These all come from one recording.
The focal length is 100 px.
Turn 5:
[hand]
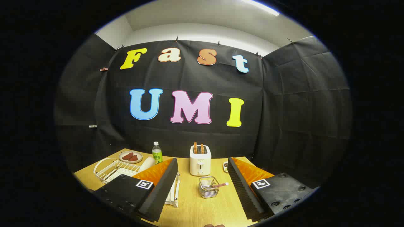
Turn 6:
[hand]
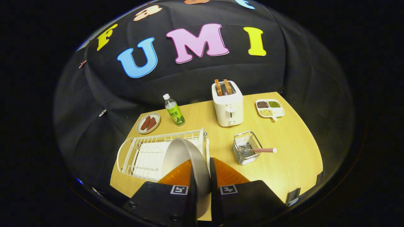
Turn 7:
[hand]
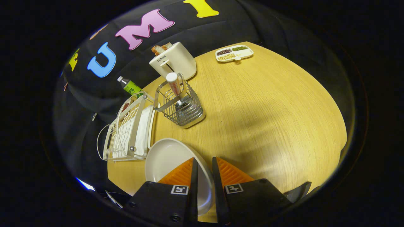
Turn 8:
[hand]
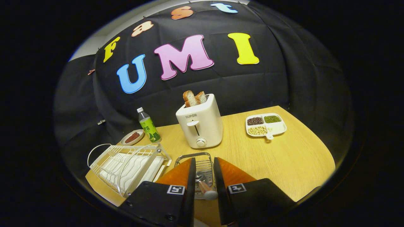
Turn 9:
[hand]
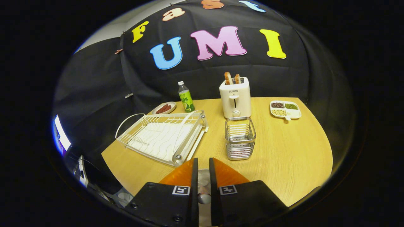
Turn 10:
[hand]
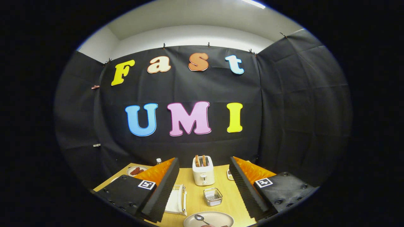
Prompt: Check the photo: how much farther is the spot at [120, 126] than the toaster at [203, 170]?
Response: The spot at [120, 126] is more remote from the camera than the toaster at [203, 170] by 222 mm.

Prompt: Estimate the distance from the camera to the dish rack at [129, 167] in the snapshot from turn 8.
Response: Measured from the camera, the dish rack at [129, 167] in the snapshot from turn 8 is 303 mm away.

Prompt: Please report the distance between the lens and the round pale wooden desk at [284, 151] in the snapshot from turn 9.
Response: The distance between the lens and the round pale wooden desk at [284, 151] in the snapshot from turn 9 is 220 mm.

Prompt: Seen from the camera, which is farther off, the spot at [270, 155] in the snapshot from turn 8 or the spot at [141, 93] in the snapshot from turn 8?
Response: Comparing the spot at [141, 93] in the snapshot from turn 8 and the spot at [270, 155] in the snapshot from turn 8, the more distant object is the spot at [141, 93] in the snapshot from turn 8.

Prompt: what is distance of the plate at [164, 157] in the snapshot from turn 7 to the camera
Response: The estimated depth of the plate at [164, 157] in the snapshot from turn 7 from the camera is 209 mm.

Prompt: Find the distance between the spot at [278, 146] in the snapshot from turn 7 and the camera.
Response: The camera depth at the spot at [278, 146] in the snapshot from turn 7 is 132 mm.

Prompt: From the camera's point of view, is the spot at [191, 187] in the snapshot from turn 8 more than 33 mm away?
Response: yep

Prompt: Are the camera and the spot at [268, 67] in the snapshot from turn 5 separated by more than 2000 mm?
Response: nope

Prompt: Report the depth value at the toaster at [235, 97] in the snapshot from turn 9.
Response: The camera sees the toaster at [235, 97] in the snapshot from turn 9 at a depth of 359 mm.

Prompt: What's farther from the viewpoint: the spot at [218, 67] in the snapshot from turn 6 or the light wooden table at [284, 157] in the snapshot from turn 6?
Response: Of the spot at [218, 67] in the snapshot from turn 6 and the light wooden table at [284, 157] in the snapshot from turn 6, the one sitting further away is the spot at [218, 67] in the snapshot from turn 6.

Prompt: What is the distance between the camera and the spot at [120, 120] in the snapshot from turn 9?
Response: Along the camera's viewing axis, the spot at [120, 120] in the snapshot from turn 9 is 848 mm out.

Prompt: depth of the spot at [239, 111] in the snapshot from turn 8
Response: The distance between the lens and the spot at [239, 111] in the snapshot from turn 8 is 660 mm.

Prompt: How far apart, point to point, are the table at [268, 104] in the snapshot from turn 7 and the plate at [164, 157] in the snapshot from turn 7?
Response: Going straight from the table at [268, 104] in the snapshot from turn 7 to the plate at [164, 157] in the snapshot from turn 7 covers 264 mm.

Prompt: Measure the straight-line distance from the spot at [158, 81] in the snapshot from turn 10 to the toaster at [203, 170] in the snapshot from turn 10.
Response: The distance separating the spot at [158, 81] in the snapshot from turn 10 and the toaster at [203, 170] in the snapshot from turn 10 is roughly 856 mm.

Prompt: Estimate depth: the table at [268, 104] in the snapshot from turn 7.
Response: The distance from the camera to the table at [268, 104] in the snapshot from turn 7 is 182 mm.

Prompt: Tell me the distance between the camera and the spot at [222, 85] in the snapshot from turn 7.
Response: In camera coordinates, the spot at [222, 85] in the snapshot from turn 7 has a depth of 279 mm.

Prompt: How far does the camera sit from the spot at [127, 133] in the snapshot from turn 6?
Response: The distance between the lens and the spot at [127, 133] in the snapshot from turn 6 is 869 mm.

